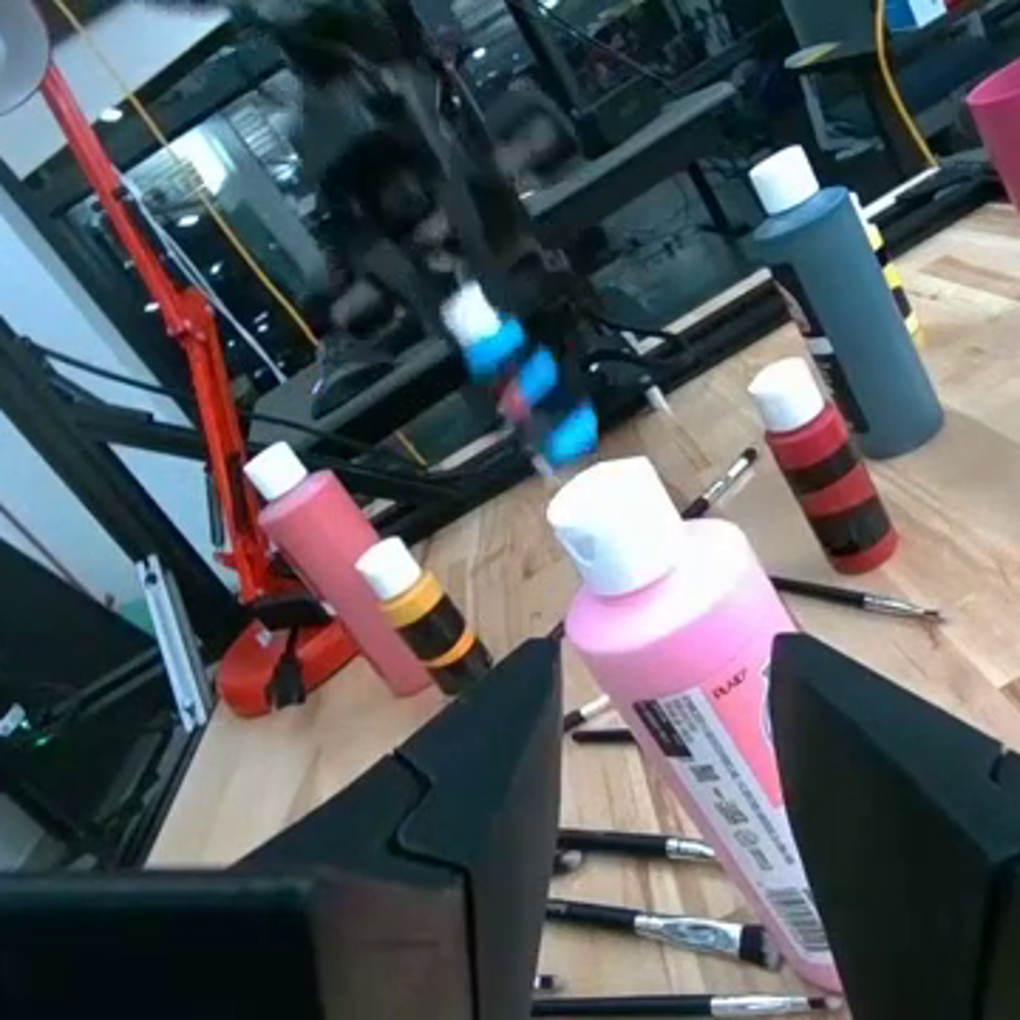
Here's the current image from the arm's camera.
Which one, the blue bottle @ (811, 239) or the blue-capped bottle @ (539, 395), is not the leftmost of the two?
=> the blue bottle
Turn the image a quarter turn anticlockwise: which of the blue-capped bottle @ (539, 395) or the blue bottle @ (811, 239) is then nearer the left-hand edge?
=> the blue bottle
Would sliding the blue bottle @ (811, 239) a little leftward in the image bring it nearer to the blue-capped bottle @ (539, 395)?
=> yes
